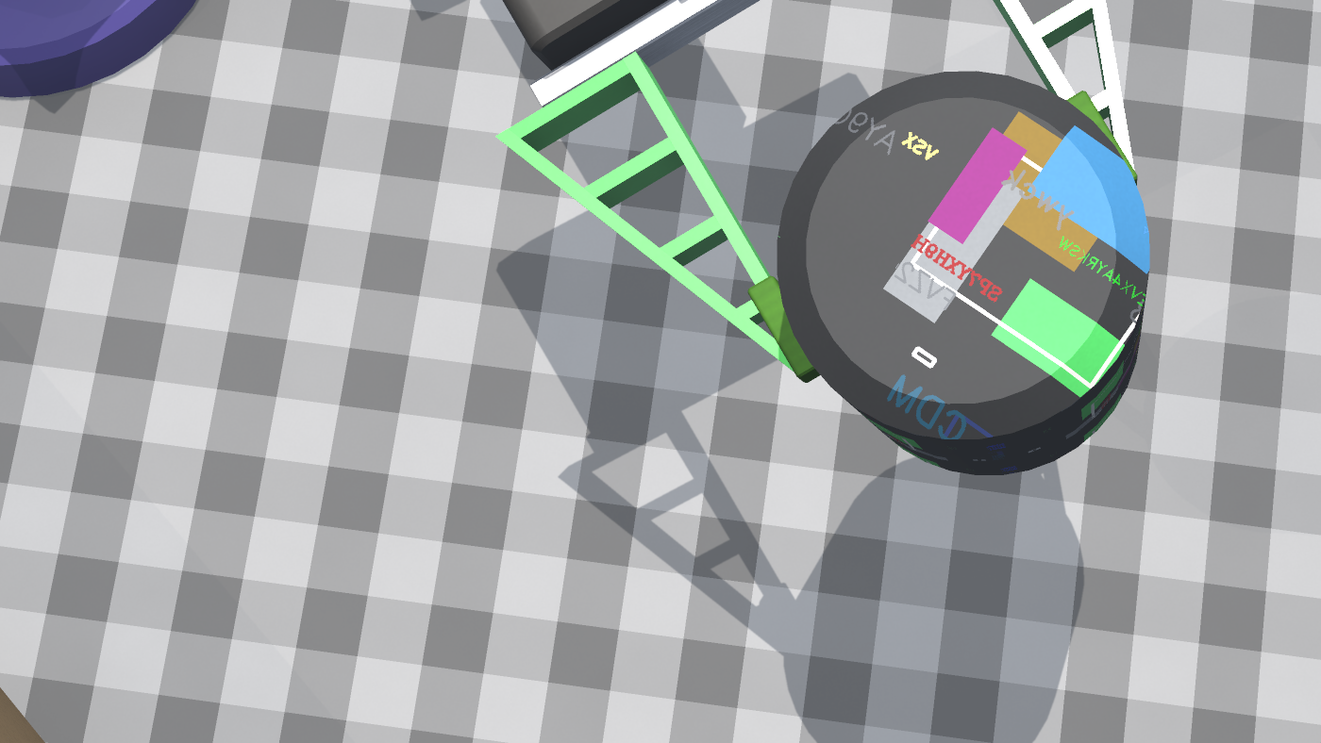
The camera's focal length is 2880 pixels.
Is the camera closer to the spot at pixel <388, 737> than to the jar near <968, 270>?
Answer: No.
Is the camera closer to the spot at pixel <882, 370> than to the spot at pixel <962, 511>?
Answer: Yes.
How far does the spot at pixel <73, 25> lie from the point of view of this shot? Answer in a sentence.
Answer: Its depth is about 932 millimeters.
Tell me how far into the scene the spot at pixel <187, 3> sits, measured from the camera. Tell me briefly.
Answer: Estimated at 962 millimeters.
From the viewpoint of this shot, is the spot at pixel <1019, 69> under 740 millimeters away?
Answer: No.
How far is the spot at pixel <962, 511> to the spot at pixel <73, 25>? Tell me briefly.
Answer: Somewhere around 327 millimeters.
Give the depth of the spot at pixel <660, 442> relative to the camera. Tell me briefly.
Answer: 927 millimeters, roughly.
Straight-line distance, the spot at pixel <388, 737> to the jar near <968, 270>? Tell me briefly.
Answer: Just about 431 millimeters.
